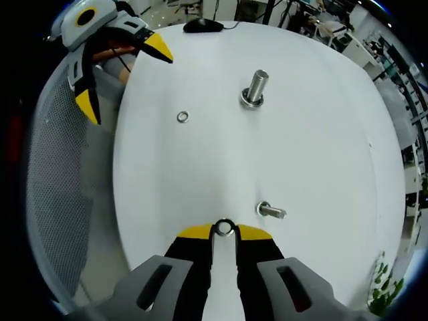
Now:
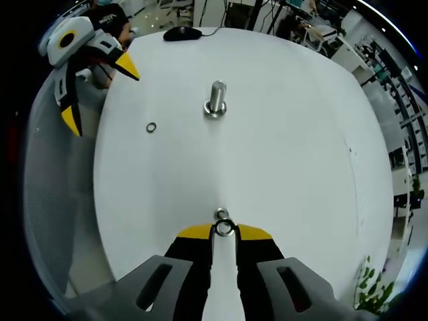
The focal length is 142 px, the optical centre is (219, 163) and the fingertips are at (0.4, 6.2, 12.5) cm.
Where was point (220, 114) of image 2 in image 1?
[257, 105]
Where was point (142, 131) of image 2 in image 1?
[172, 120]
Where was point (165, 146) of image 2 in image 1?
[199, 136]
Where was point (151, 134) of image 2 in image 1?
[183, 124]
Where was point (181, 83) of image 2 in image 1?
[211, 74]
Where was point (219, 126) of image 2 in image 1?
[256, 116]
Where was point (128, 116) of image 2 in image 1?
[154, 105]
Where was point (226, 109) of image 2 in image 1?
[262, 99]
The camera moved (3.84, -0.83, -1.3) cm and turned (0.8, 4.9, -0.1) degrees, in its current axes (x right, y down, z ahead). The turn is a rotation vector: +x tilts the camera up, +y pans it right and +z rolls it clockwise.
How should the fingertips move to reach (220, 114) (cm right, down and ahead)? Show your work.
Match in image 1: (257, 105)
Lens distortion: too large to triangulate
Depth: about 20.8 cm
Right of the camera: about 0.2 cm
Down from the camera: about -7.5 cm
From the fingertips = (right, down, depth) - fingertips = (0.2, -7.5, 20.8) - (0.4, 6.2, 12.5) = (-0.2, -13.7, 8.3) cm
Between the fingers? no
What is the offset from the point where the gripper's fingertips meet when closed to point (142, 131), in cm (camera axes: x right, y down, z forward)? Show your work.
Match in image 1: (172, 120)
Lens distortion: too large to triangulate
Depth: about 20.3 cm
Right of the camera: about -12.4 cm
Down from the camera: about -5.3 cm
From the fingertips = (right, down, depth) - fingertips = (-12.4, -5.3, 20.3) - (0.4, 6.2, 12.5) = (-12.8, -11.5, 7.8) cm
Between the fingers? no
